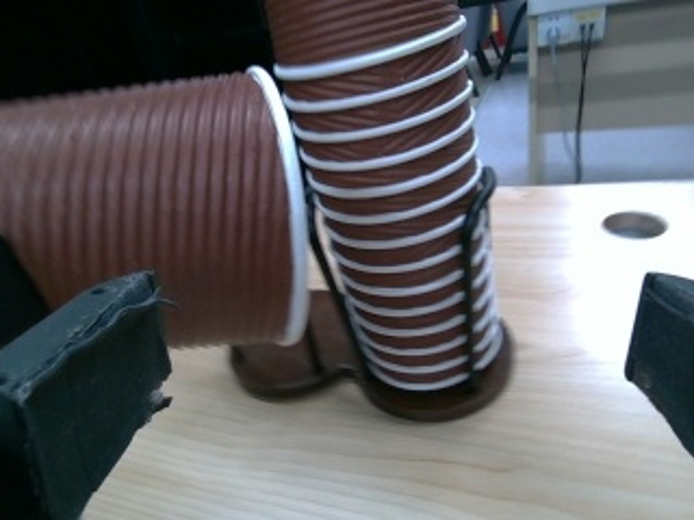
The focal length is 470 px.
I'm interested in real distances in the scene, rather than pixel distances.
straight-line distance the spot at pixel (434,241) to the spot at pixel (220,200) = 0.132m
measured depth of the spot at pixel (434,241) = 0.225m
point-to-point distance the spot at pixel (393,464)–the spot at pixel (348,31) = 0.218m
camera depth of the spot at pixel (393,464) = 0.260m
